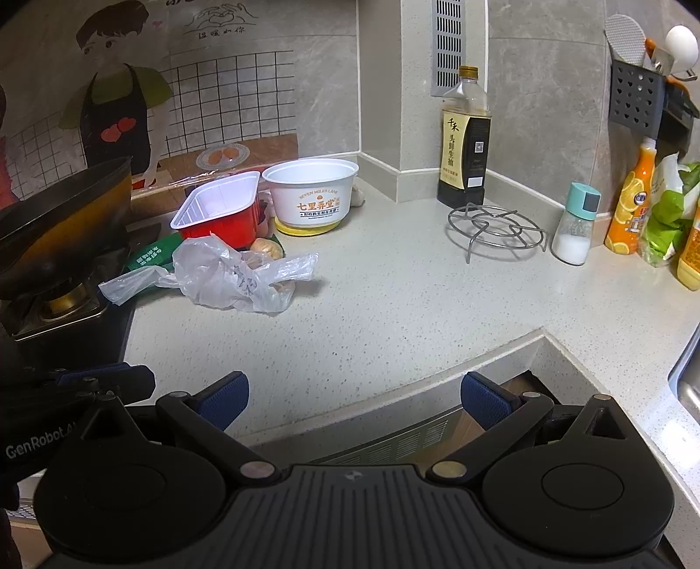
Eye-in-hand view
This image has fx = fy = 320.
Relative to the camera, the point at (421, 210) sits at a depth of 572 mm.
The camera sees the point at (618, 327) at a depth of 310 mm.
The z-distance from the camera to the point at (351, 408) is 252 mm.
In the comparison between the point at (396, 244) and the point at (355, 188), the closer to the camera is the point at (396, 244).
